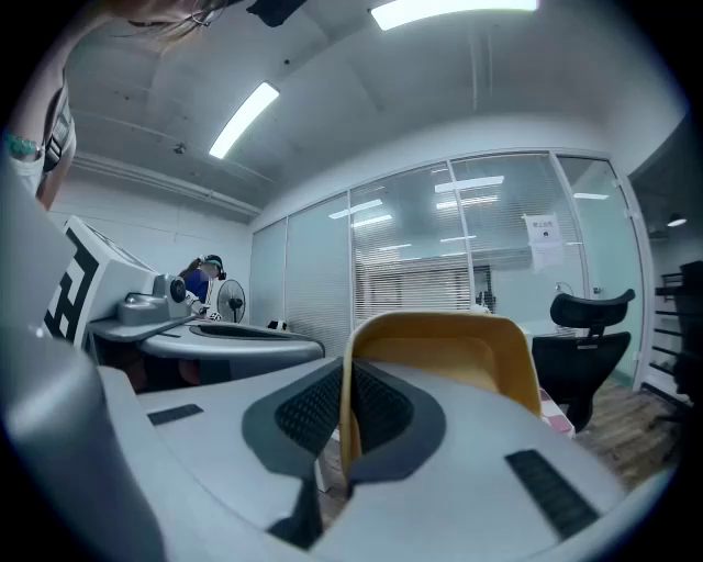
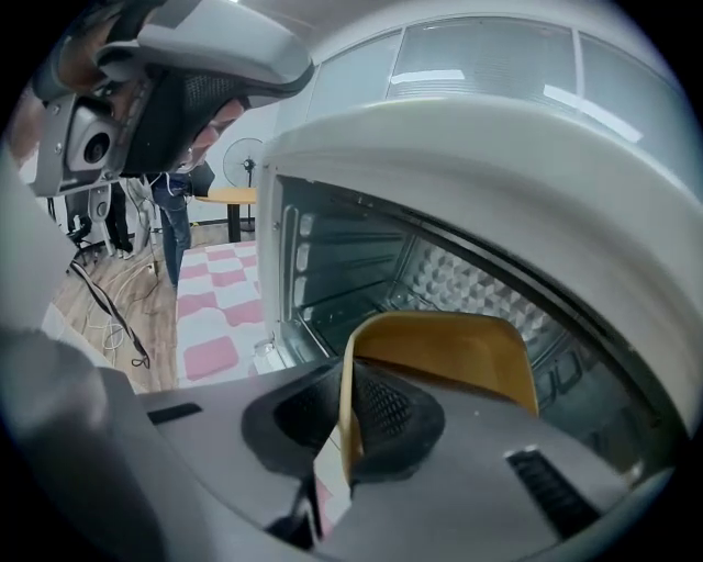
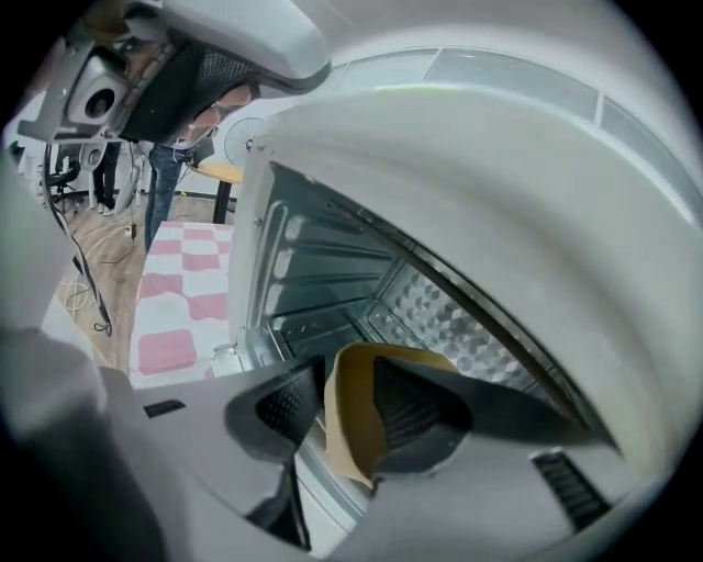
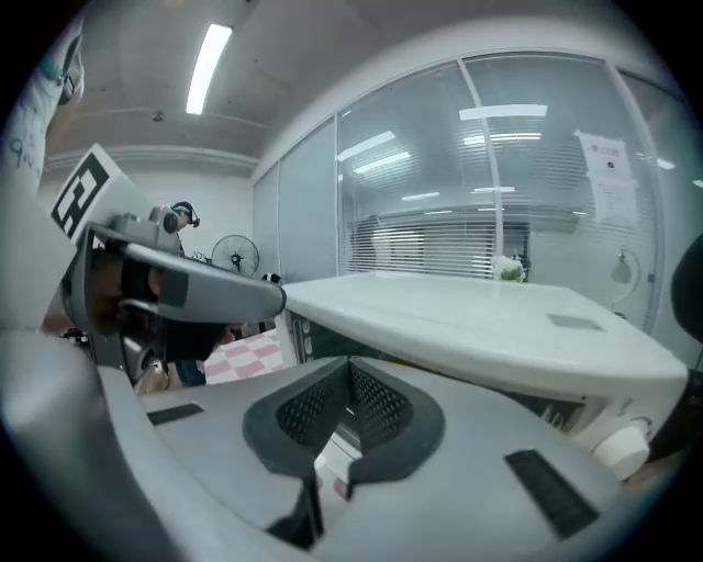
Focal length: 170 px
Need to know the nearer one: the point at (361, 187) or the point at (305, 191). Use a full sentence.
Looking at the point at (361, 187) and the point at (305, 191), what sits nearer the lens is the point at (361, 187).

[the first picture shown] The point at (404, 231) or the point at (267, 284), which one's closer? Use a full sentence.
Of the point at (267, 284) and the point at (404, 231), the shallower in depth is the point at (404, 231).

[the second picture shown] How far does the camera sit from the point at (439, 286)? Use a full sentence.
From where the picture was taken, the point at (439, 286) is about 0.27 m away.

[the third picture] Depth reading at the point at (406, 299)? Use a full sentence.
The point at (406, 299) has a depth from the camera of 0.28 m.

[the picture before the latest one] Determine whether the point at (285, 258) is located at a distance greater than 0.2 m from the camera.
No

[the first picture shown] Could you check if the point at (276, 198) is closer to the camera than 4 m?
Yes

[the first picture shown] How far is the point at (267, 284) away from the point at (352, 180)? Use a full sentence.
The point at (267, 284) and the point at (352, 180) are 1.92 m apart.

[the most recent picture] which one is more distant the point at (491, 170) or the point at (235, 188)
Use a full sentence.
Seen from the camera, of the point at (491, 170) and the point at (235, 188) the further one is the point at (235, 188).

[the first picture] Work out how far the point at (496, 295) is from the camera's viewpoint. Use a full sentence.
The z-distance from the camera to the point at (496, 295) is 1.01 m.

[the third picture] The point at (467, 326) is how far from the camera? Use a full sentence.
The camera depth at the point at (467, 326) is 0.21 m.

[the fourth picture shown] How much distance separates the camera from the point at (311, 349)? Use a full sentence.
The estimated depth of the point at (311, 349) from the camera is 0.27 m.

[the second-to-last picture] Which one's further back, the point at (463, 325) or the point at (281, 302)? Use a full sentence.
Of the point at (463, 325) and the point at (281, 302), the more remote from the camera is the point at (463, 325).

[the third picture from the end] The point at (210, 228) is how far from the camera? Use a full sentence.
From the lens, the point at (210, 228) is about 2.10 m away.

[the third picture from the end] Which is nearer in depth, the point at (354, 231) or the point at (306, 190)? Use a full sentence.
Looking at the point at (354, 231) and the point at (306, 190), what sits nearer the lens is the point at (306, 190).

